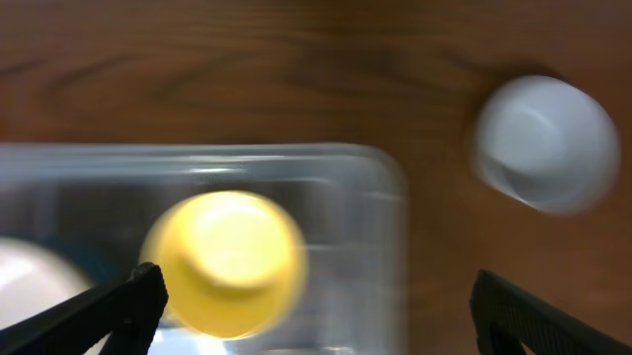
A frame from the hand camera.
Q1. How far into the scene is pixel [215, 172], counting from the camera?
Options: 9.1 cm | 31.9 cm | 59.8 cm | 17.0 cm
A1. 31.9 cm

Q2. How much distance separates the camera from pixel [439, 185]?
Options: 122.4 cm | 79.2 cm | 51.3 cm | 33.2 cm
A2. 33.2 cm

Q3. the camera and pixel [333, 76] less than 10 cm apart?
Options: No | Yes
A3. No

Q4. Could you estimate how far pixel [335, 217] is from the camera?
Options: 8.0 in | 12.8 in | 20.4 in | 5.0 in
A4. 12.8 in

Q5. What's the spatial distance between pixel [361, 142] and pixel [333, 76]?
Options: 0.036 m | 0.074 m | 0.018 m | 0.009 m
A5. 0.074 m

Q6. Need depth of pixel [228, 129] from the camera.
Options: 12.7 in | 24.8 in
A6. 12.7 in

